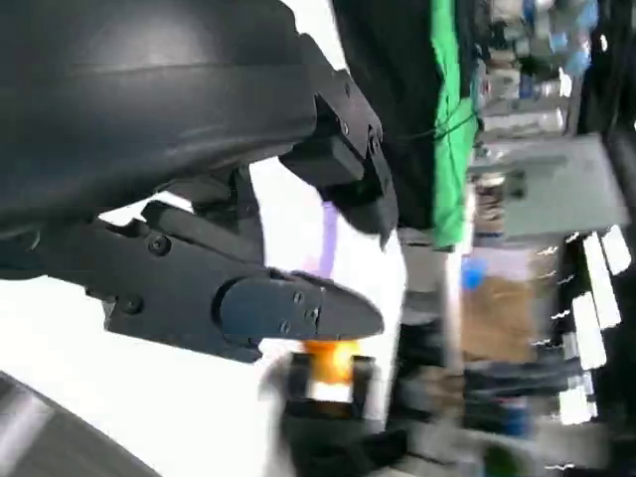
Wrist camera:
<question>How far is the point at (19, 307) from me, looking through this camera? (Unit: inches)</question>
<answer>Around 6.7 inches</answer>
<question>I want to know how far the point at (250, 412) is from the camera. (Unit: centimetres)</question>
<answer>Around 31.4 centimetres</answer>
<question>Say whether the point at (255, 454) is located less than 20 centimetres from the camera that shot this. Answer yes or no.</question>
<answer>No</answer>
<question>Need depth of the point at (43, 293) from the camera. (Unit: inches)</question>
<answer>Around 7.1 inches</answer>
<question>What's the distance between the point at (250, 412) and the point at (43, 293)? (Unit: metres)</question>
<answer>Around 0.191 metres</answer>
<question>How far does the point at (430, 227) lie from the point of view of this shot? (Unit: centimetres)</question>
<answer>Around 100.5 centimetres</answer>
